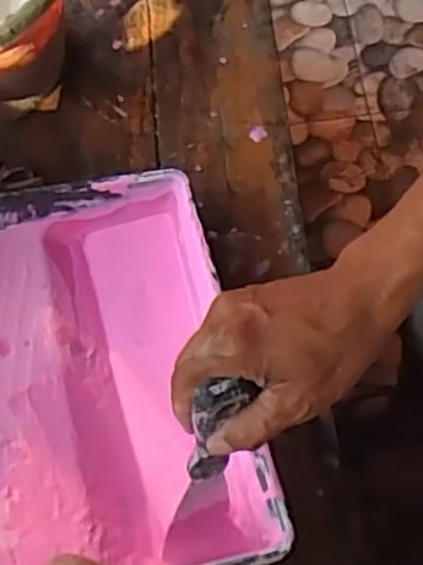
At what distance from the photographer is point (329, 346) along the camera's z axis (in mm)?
367

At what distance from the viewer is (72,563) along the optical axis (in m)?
0.45

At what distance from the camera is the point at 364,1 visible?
161.2 cm

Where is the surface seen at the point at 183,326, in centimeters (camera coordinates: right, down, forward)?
(-2.2, 3.3, 60.3)

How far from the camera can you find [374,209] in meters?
1.46

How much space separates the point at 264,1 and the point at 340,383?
47.6 centimetres

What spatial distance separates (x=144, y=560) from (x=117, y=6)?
1.662 ft

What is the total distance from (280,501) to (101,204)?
0.26 meters

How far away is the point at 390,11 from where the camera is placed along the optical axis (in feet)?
5.25

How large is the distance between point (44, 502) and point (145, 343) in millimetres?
142

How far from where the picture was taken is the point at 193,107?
682mm

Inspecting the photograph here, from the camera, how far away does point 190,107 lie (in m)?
0.68

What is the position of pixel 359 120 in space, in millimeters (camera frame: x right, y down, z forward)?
(309, -338, 1519)

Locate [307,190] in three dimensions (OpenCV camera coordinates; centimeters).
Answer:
(19.1, -18.6, 147.4)

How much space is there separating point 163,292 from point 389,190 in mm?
968

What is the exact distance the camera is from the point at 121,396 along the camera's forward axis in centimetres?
57.7

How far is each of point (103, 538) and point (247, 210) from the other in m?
0.28

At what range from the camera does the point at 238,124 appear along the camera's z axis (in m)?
0.67
